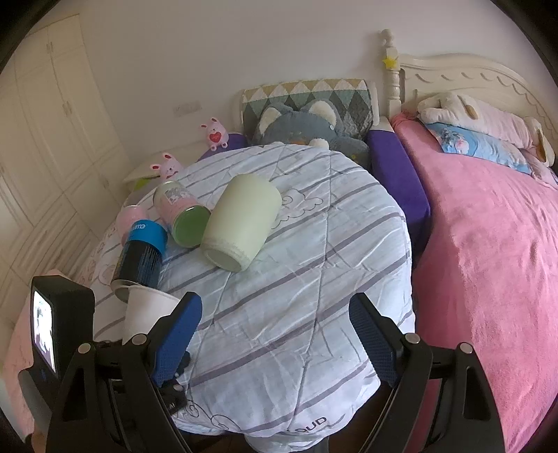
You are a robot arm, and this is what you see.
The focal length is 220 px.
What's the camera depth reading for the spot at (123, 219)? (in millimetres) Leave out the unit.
308
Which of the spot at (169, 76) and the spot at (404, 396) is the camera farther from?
spot at (169, 76)
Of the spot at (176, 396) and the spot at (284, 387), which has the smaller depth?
spot at (176, 396)
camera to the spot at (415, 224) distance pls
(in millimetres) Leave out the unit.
487
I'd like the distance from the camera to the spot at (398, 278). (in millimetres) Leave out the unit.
209
